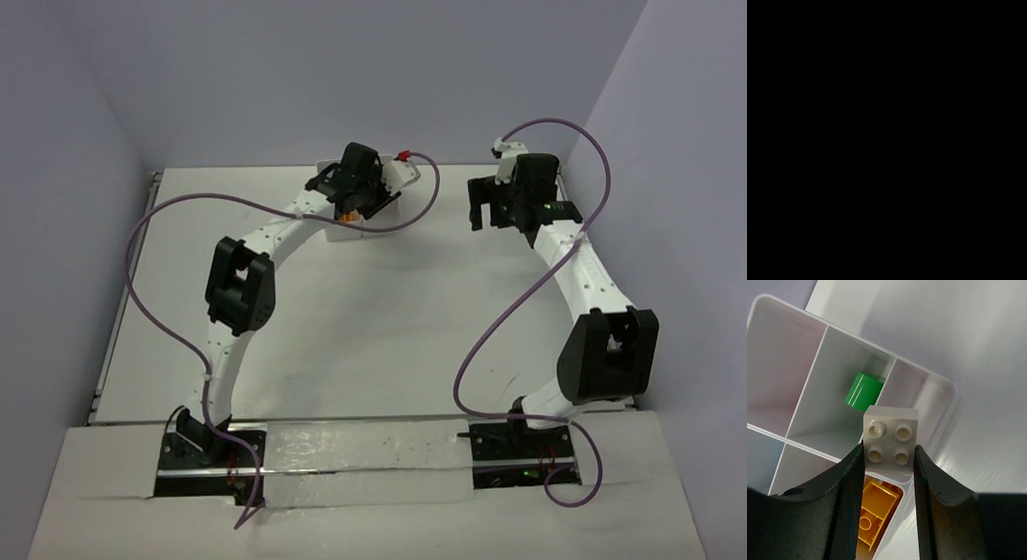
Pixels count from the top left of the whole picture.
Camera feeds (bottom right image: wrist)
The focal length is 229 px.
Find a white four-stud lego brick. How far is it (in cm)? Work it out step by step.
Location: (891, 439)
Opposite edges: (886, 472), (891, 407)
Span in the image = √((891 - 886)² + (472 - 407)²) = 65 px
Physical span ≈ 4.1 cm
Depth = focal length · physical span / span in the image = 229 · 4.1 / 65 = 14.4 cm
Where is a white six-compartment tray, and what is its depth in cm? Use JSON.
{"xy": [767, 301], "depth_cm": 16.1}
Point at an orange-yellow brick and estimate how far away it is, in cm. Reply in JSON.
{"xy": [873, 515], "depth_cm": 21.4}
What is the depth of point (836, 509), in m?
0.076
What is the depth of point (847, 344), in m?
0.191
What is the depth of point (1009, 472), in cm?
23.1
